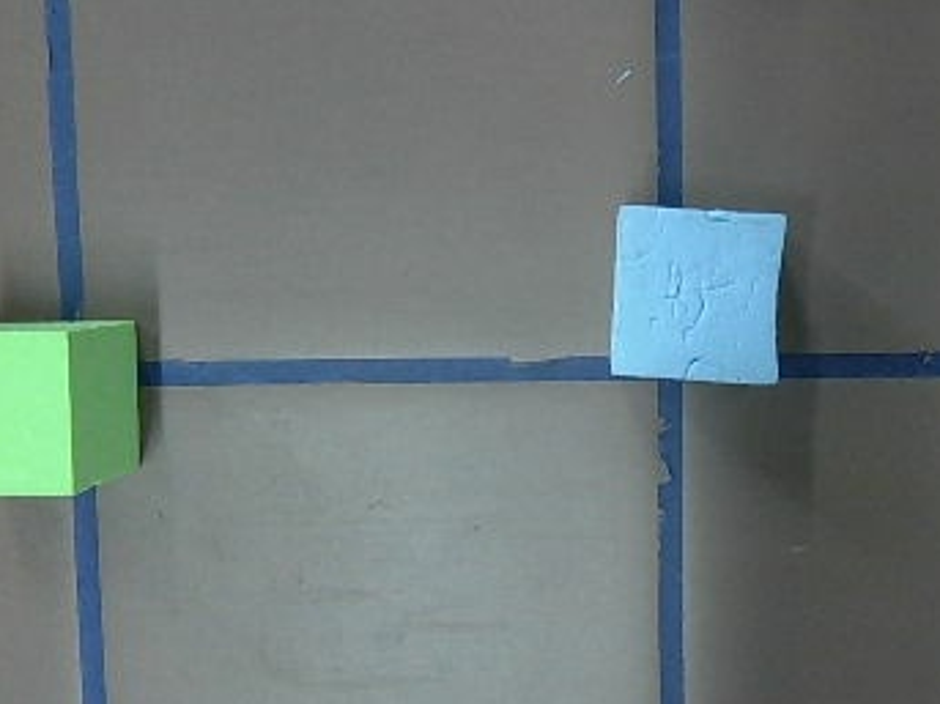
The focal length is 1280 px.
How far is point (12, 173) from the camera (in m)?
0.507
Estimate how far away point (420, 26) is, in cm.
49.3
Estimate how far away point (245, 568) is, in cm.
52.2
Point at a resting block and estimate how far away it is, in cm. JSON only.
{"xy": [20, 406], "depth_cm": 45.1}
